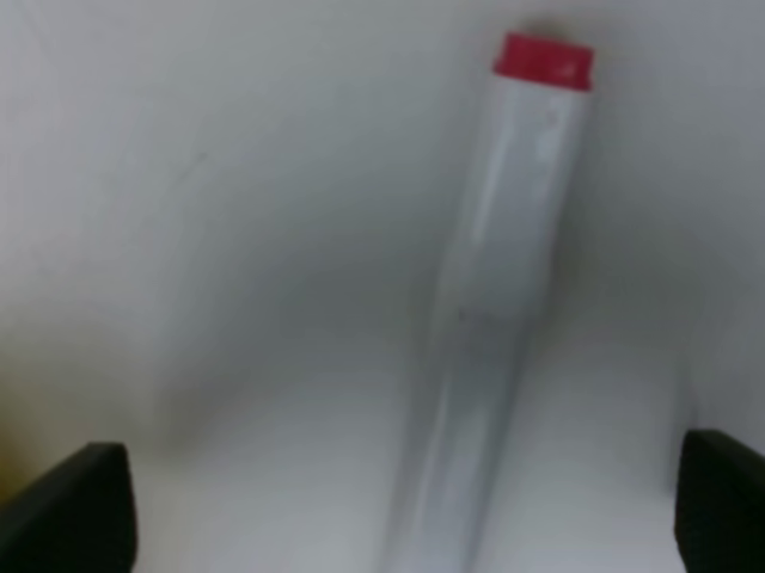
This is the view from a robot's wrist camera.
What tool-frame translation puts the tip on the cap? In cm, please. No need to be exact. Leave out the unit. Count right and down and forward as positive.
[2, -6, 1]
